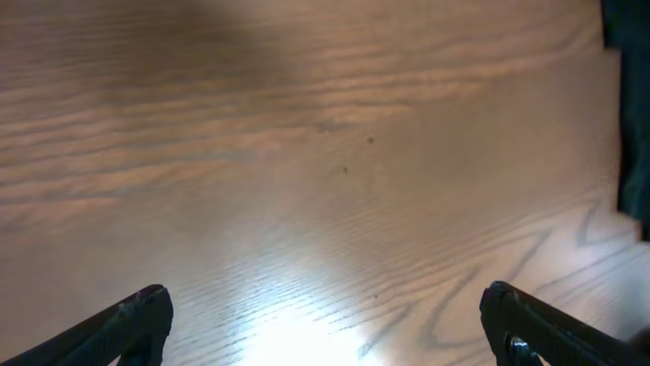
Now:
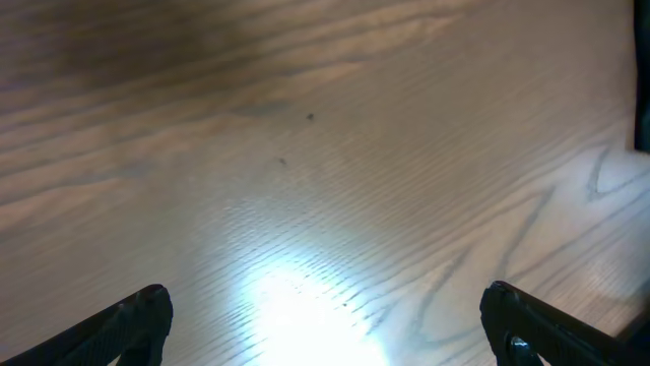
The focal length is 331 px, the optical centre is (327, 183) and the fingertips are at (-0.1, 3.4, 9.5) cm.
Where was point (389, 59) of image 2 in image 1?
[433, 107]
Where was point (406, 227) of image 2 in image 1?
[432, 239]
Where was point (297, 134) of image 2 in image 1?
[359, 151]
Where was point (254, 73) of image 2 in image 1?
[334, 100]
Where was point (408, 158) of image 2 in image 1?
[440, 184]
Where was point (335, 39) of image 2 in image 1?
[396, 86]
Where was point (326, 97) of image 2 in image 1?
[384, 127]
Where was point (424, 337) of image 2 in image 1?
[434, 338]
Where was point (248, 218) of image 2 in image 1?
[311, 210]
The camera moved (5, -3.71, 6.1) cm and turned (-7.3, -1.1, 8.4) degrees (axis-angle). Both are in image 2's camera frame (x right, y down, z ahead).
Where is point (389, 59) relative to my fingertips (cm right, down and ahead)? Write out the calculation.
Match in image 1: (433, 107)
Lens distortion: small
Corrected for the turn = (433, 107) rotated by (7.3, 1.1, -8.4) degrees = (429, 44)
Disparity in x = 429 - 389 = 40 px
Pixels from centre = 429 - 327 = 102 px
Depth = (focal length · move right - pixels from centre · move ahead) / disparity = (331 · 5 - 102 · 6.1) / 40 = (1655 - 622.2) / 40 = 1032.8 / 40 = 25.8 cm
Right of the camera = (x - centre x) · depth / focal length = (389 - 327) · 25.8 / 331 = 4.8 cm
Down from the camera = (y - centre y) · depth / focal length = (59 - 183) · 25.8 / 331 = -9.7 cm
Offset = (right, down, depth) - fingertips = (4.8, -9.7, 25.8) - (-0.1, 3.4, 9.5) = (4.9, -13.1, 16.3) cm
Is that point where the fingertips would close? no
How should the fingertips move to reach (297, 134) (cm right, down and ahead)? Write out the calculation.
Match in image 1: (359, 151)
Lens distortion: small
Corrected for the turn = (359, 151) rotated by (7.3, 1.1, -8.4) degrees = (358, 103)
Disparity in x = 358 - 297 = 61 px
Pixels from centre = 358 - 327 = 31 px
Depth = (focal length · move right - pixels from centre · move ahead) / disparity = (331 · 5 - 31 · 6.1) / 61 = (1655 - 189.1) / 61 = 1465.9 / 61 = 24.0 cm
Right of the camera = (x - centre x) · depth / focal length = (297 - 327) · 24.0 / 331 = -2.2 cm
Down from the camera = (y - centre y) · depth / focal length = (134 - 183) · 24.0 / 331 = -3.6 cm
Offset = (right, down, depth) - fingertips = (-2.2, -3.6, 24.0) - (-0.1, 3.4, 9.5) = (-2.1, -7.0, 14.5) cm
Is that point where the fingertips would close? no
